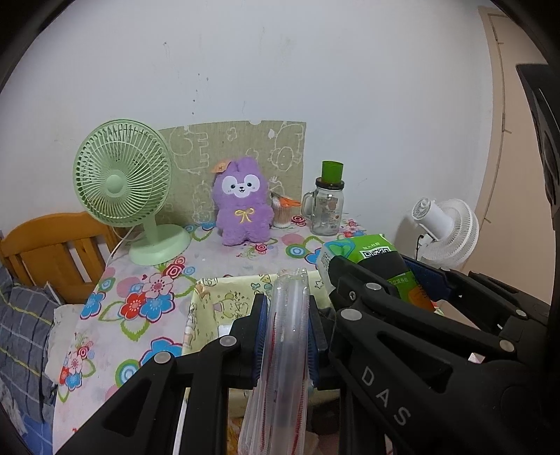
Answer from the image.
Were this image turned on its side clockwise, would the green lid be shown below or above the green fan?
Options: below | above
below
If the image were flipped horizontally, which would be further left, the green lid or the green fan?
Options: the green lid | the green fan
the green lid
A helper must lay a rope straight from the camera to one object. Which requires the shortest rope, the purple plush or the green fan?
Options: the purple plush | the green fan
the green fan
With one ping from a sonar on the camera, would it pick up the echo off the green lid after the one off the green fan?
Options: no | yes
yes
